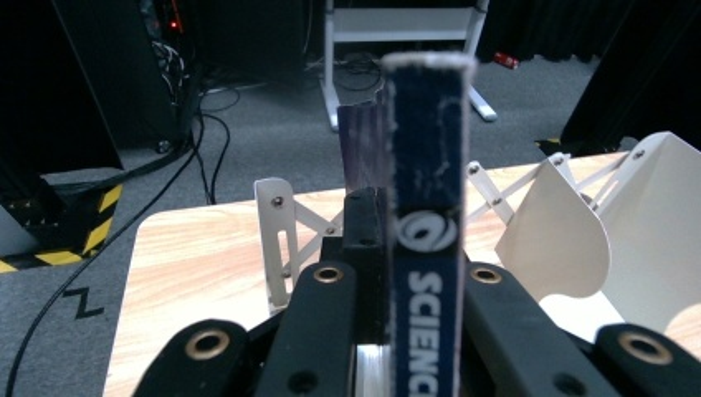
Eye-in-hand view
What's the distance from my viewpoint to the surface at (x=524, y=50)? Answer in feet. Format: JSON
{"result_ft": 7.2}
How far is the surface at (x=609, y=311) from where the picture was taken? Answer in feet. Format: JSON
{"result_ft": 1.2}
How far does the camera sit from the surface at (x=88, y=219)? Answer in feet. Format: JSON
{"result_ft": 3.8}
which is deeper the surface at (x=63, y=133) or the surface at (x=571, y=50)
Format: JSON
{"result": "surface at (x=571, y=50)"}
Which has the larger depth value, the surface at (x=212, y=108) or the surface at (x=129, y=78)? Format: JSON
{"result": "surface at (x=212, y=108)"}
